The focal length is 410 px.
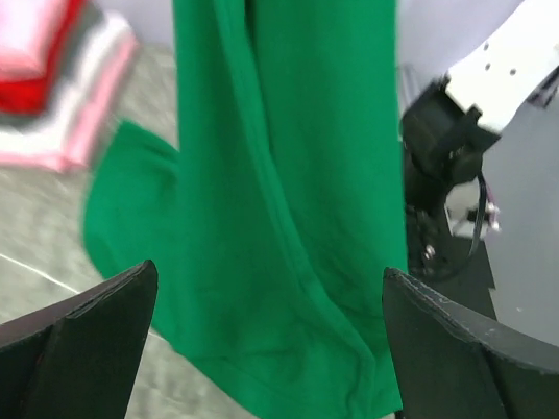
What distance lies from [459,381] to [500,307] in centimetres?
40.4

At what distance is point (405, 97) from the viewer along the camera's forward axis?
2.083 feet

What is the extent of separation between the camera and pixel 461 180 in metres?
0.421

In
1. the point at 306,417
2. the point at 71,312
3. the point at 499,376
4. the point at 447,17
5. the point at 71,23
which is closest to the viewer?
the point at 499,376

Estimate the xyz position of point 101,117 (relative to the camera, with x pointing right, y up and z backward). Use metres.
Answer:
(-0.218, 0.113, -0.506)

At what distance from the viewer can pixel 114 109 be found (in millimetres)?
535

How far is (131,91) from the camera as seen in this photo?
1.843ft

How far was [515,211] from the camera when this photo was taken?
0.518 metres

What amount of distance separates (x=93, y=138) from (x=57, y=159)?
0.052 metres

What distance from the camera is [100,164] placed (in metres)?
0.475

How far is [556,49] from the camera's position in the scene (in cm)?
32.8

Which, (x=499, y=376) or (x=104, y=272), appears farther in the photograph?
(x=104, y=272)

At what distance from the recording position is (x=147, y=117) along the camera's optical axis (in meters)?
0.534

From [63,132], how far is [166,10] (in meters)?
0.279

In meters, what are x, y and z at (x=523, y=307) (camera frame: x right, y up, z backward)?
(0.263, -0.106, -0.430)

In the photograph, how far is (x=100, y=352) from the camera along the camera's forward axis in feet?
0.343

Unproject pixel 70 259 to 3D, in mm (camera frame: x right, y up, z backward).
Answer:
(-205, -49, -399)

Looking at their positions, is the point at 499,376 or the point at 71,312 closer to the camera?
the point at 499,376

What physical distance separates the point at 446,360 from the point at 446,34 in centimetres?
67.5

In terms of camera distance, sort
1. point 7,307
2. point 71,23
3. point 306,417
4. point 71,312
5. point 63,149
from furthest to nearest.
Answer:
point 71,23 > point 63,149 > point 7,307 > point 306,417 > point 71,312

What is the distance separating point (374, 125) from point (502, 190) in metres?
0.406

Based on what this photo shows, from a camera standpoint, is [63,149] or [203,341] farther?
[63,149]

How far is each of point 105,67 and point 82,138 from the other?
0.129 metres
